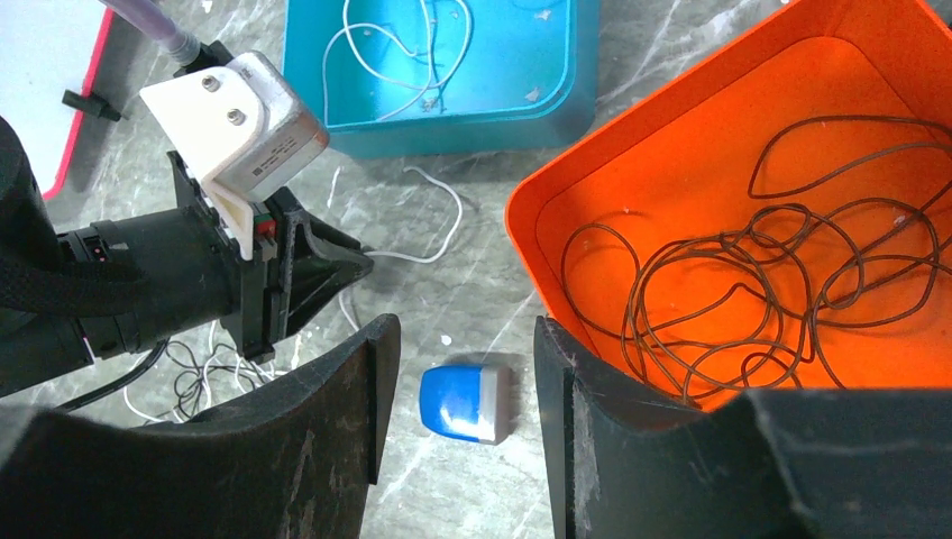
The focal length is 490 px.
Does moving the orange tray at (841, 56) to the image centre require decreasing its x-coordinate?
yes
Suppose a sheet of paper hides the photo's left half. Would most of the orange tray at (841, 56) be hidden?
no
